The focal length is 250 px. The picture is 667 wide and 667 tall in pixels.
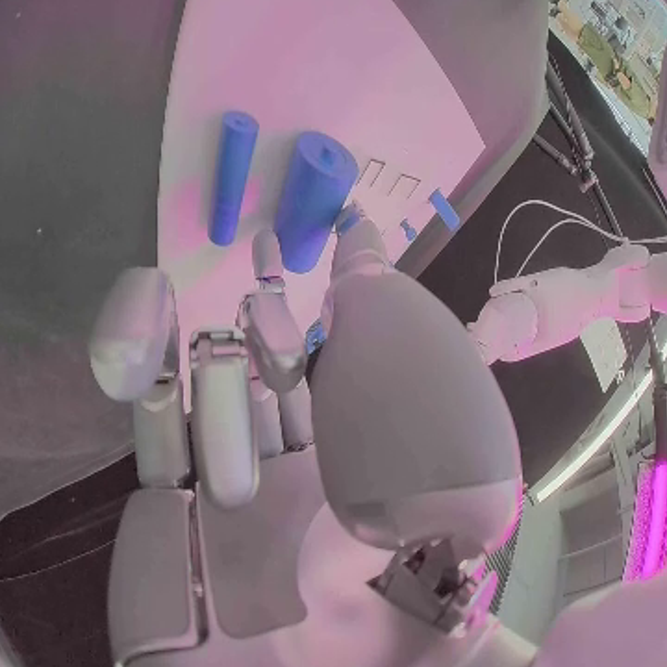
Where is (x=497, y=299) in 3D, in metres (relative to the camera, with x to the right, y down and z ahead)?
(0.272, -0.040, 0.362)

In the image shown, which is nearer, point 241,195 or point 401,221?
point 241,195

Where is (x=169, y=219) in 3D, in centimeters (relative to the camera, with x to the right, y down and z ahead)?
(-7.3, -3.9, 9.1)

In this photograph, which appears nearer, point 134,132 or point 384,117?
point 134,132

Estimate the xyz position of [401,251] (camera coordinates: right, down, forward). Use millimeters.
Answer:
(109, -104, 381)

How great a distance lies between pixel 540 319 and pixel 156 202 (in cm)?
48.3

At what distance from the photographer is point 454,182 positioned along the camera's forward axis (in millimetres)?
299

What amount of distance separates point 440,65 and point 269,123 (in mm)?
118

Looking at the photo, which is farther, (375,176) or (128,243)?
(375,176)

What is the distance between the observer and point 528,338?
33.0cm

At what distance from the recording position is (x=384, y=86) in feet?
0.346

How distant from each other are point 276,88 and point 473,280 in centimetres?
82.2

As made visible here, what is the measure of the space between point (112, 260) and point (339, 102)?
12.4 centimetres

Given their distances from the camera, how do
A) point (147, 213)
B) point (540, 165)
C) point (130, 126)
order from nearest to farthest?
point (130, 126) < point (147, 213) < point (540, 165)

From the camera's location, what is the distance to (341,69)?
85 millimetres

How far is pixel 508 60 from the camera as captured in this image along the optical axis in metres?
0.145

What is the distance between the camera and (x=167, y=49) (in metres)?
0.045

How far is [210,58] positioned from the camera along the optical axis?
53mm

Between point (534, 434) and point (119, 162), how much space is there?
4.449 feet

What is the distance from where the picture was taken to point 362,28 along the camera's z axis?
7.2 centimetres

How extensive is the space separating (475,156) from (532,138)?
0.493 m

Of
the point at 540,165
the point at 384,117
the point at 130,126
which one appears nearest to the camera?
the point at 130,126

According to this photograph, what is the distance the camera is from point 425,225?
1.184 feet
